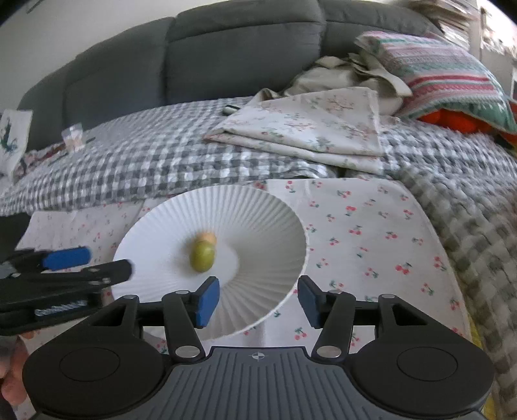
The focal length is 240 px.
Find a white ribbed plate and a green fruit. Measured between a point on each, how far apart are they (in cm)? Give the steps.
White ribbed plate: pixel (261, 250), depth: about 25.9 cm
Green fruit: pixel (203, 251), depth: about 25.0 cm
Offset across the image: about 6.1 cm
Depth offset = 25.9 - 25.0 = 0.9 cm
Straight-line distance = sqrt(offset across the image^2 + depth offset^2) = sqrt(6.1^2 + 0.9^2) = 6.2 cm
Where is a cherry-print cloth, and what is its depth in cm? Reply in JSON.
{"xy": [374, 242], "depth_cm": 24.8}
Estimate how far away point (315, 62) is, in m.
0.649
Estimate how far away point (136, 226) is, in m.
0.276
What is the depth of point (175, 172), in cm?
37.9
